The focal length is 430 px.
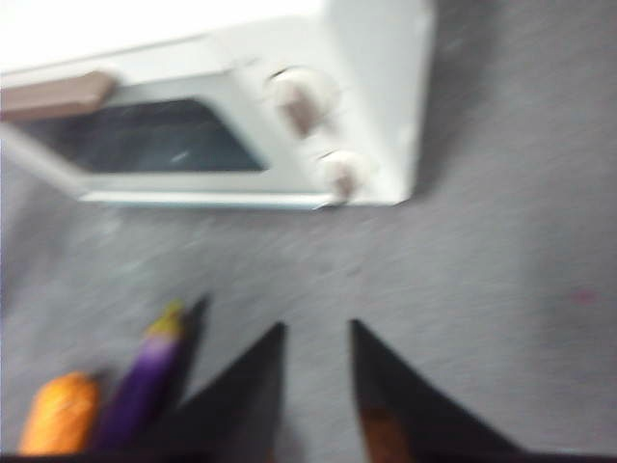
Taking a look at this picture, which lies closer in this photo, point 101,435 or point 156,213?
point 101,435

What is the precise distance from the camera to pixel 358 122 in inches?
10.00

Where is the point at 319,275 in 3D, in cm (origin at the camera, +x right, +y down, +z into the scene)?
(0.3, 3.8, 36.4)

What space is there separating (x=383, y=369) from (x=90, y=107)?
249mm

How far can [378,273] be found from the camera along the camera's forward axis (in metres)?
0.346

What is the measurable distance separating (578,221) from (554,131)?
82mm

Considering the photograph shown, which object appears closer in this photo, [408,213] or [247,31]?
[247,31]

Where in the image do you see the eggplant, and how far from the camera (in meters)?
(147, 377), 0.338 meters

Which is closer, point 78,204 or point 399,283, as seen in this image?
point 399,283

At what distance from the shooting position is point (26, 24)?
0.294 metres

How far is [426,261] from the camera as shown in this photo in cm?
33.5

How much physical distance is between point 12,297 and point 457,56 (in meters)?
0.545

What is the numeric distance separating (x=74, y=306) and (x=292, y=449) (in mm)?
286

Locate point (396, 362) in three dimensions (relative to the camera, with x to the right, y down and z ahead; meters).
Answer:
(0.017, 0.028, 0.093)

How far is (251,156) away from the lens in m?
0.328

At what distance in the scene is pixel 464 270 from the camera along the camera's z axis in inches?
12.65

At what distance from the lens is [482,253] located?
32.2 cm

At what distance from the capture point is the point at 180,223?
453 mm
